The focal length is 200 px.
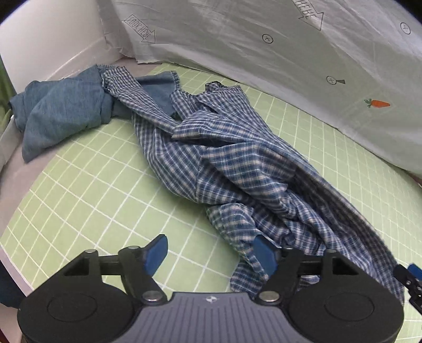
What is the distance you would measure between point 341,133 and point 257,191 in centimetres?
43.5

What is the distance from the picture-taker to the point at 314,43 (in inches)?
11.74

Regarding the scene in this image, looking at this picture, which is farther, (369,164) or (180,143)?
(369,164)

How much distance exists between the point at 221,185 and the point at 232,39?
42.6cm

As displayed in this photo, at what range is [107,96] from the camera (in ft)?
1.139

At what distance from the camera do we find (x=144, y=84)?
0.435m

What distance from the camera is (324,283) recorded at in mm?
59

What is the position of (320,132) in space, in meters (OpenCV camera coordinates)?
(0.275, -0.143, 0.418)

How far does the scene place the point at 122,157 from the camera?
318 millimetres

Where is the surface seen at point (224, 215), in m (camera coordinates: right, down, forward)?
(0.015, 0.027, 0.212)

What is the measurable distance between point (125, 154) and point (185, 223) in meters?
0.168

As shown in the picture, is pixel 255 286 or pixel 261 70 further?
pixel 261 70

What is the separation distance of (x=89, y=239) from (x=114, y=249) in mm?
46

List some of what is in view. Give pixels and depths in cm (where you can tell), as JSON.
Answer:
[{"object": "plain blue garment", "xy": [61, 111], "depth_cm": 29.3}, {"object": "white wall", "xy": [48, 34]}, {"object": "crumpled blue-and-white checked shirt", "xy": [232, 163], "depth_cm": 19.3}, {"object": "white sheet", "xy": [263, 45], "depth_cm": 37.3}, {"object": "green gridded mat", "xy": [87, 190], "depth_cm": 27.8}]

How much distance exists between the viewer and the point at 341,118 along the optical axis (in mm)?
422

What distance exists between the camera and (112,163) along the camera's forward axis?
0.310m

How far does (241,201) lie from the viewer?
21.5 centimetres

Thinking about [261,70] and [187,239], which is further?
[261,70]
